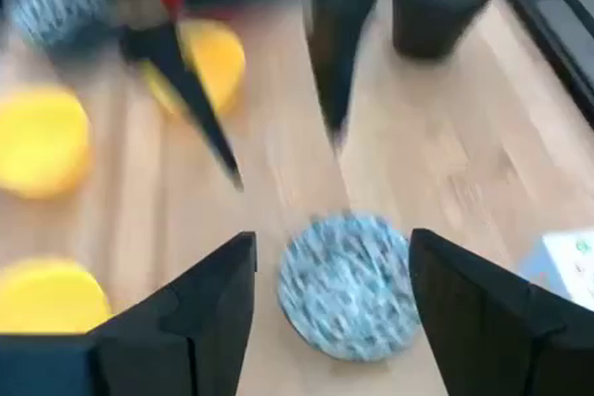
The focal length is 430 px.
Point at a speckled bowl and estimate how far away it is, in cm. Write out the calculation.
Pixel: (346, 298)
Edge pixels: (334, 215), (356, 360)
Span in the image = √((356 − 334)² + (360 − 215)²) = 147 px
Actual span ≈ 12.1 cm
Depth = focal length × actual span / span in the image = 430 × 12.1 / 147 = 35.4 cm
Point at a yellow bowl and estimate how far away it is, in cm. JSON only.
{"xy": [27, 143], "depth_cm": 47.0}
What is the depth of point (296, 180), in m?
0.451
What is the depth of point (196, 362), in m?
0.060
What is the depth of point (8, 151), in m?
0.459
